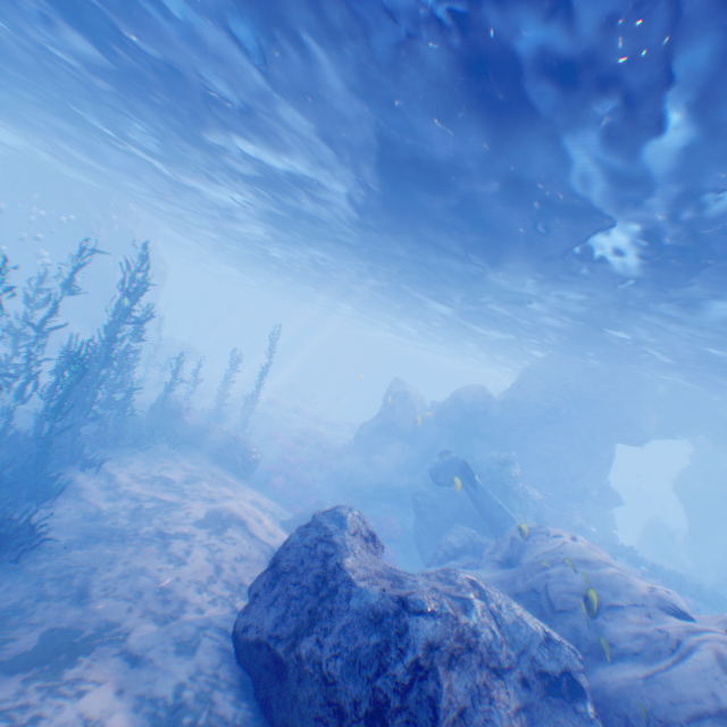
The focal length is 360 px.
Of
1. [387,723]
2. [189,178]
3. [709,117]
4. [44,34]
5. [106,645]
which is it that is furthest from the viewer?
[189,178]

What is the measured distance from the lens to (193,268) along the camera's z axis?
59906mm

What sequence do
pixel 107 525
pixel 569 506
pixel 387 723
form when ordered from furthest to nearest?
pixel 569 506 > pixel 107 525 > pixel 387 723

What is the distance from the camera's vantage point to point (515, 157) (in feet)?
28.5

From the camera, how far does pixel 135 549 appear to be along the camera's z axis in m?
8.88

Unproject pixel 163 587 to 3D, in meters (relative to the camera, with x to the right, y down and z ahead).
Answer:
(-4.20, 4.70, 7.62)

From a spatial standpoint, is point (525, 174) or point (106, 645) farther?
point (525, 174)

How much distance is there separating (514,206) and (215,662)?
1261 cm

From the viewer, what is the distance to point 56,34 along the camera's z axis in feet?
34.2

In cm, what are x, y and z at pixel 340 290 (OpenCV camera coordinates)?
(-211, -663, 3288)

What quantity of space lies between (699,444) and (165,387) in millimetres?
40580

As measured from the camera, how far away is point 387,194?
1266 cm

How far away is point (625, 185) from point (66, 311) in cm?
3721

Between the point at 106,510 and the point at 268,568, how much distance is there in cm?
681

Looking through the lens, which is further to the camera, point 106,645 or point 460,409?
point 460,409

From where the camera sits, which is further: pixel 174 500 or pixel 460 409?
pixel 460 409

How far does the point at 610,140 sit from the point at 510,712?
10.0 m

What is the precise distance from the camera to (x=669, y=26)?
511 cm

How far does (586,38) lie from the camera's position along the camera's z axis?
563cm

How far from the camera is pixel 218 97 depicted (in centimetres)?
1059

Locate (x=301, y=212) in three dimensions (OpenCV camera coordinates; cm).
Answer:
(-296, -719, 1736)

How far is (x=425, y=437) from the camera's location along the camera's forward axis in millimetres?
27281

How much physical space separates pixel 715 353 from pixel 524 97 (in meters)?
16.2
